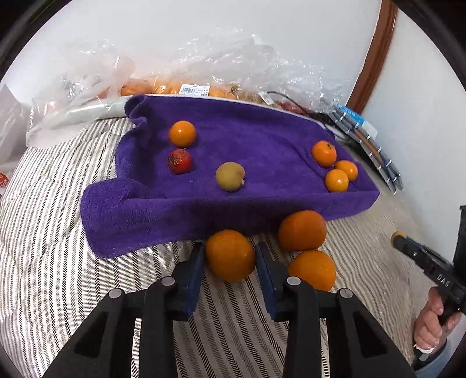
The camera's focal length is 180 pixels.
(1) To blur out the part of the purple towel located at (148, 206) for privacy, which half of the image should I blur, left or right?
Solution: Left.
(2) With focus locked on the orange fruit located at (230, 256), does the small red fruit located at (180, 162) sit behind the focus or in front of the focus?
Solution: Behind the focus.
